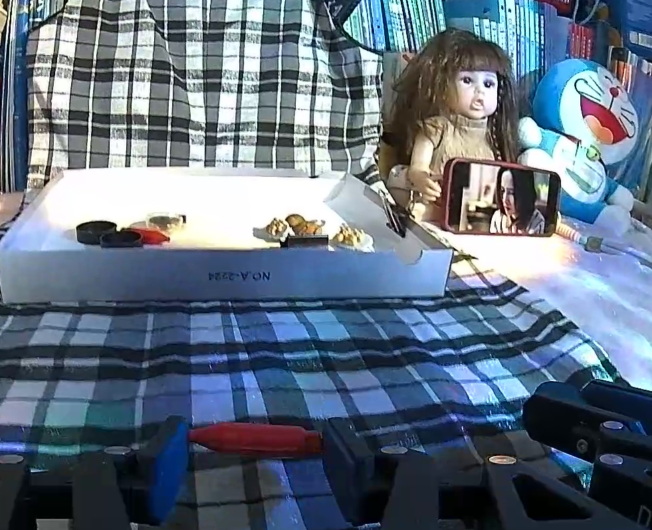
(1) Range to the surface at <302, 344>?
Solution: about 261mm
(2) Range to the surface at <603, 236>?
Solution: about 560mm
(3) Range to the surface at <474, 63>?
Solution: about 517mm
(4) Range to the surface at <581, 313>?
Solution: about 362mm
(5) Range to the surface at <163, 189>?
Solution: about 468mm
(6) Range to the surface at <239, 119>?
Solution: about 513mm
